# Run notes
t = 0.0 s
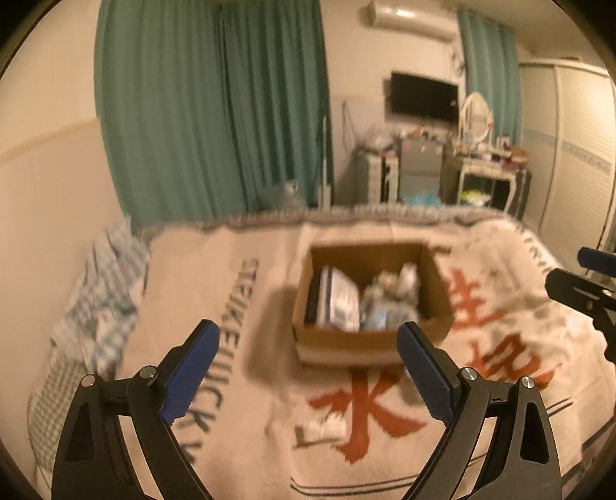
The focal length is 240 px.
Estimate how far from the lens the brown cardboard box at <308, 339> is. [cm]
28.8 centimeters.

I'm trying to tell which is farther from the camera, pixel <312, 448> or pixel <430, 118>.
Pixel <430, 118>.

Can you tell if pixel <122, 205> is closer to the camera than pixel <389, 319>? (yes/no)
No.

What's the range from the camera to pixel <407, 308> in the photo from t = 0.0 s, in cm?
34.3 centimeters.

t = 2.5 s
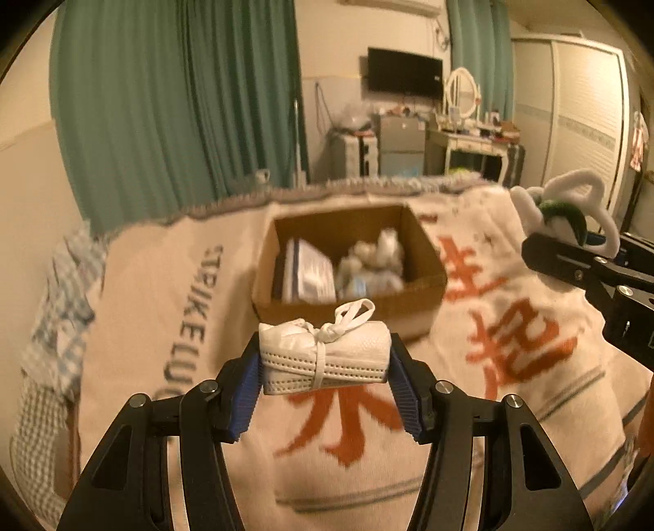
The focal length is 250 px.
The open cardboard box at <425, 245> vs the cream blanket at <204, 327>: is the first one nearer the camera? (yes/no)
Yes.

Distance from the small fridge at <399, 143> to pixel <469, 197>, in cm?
144.7 centimeters.

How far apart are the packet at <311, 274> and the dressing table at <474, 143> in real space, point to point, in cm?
216.6 centimeters.

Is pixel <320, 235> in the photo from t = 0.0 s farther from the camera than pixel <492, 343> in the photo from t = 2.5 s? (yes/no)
Yes.

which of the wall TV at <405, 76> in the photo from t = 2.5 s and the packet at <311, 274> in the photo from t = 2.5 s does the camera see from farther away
The wall TV.

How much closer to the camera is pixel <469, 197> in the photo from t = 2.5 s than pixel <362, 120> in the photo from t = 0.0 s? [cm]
133.0 centimeters.

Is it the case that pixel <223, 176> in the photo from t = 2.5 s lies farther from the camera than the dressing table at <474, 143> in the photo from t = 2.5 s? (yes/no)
Yes.

